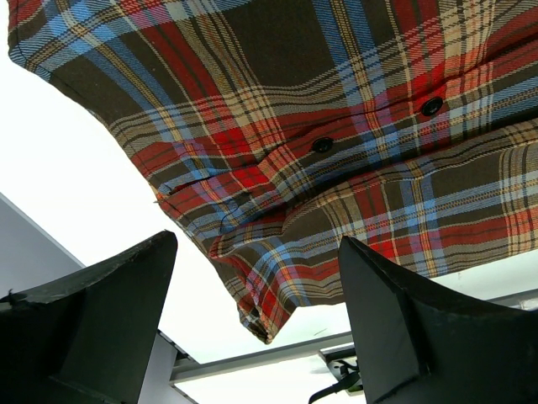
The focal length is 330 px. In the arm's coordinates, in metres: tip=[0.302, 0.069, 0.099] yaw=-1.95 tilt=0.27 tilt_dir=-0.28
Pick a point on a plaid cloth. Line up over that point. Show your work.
Plaid cloth: at (217, 93)
Going straight down, the gripper lands at: (263, 166)
Gap right in the image ≈ -0.025 m
Gap up in the image ≈ 0.046 m
Image right, in the arm's axes = (cos(yaw), sin(yaw)) = (cos(-1.95), sin(-1.95)) = (-0.370, -0.929)
Image up, in the arm's axes = (-sin(yaw), cos(yaw)) = (0.929, -0.370)
Move = gap right × image right + gap up × image up = -0.025 × (-0.370, -0.929) + 0.046 × (0.929, -0.370) = (0.052, 0.006) m
Target = tip + move = (0.302, 0.069) + (0.052, 0.006) = (0.354, 0.075) m
Distance to move = √(0.052² + 0.006²) = 0.052 m
Lined up already (within 0.02 m)? 0.052 ≥ 0.02, so no
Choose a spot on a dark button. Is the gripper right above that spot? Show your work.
Dark button: at (432, 105)
Going straight down, the gripper lands at: (263, 166)
Gap right in the image ≈ 0.097 m
Gap up in the image ≈ 0.038 m
Image right, in the arm's axes = (cos(yaw), sin(yaw)) = (cos(-1.95), sin(-1.95)) = (-0.370, -0.929)
Image up, in the arm's axes = (-sin(yaw), cos(yaw)) = (0.929, -0.370)
Move = gap right × image right + gap up × image up = 0.097 × (-0.370, -0.929) + 0.038 × (0.929, -0.370) = (-0.001, -0.104) m
Target = tip + move = (0.302, 0.069) + (-0.001, -0.104) = (0.301, -0.035) m
Distance to move = √((-0.001)² + (-0.104)²) = 0.104 m
Lined up (within 0.02 m)? 0.104 ≥ 0.02, so no
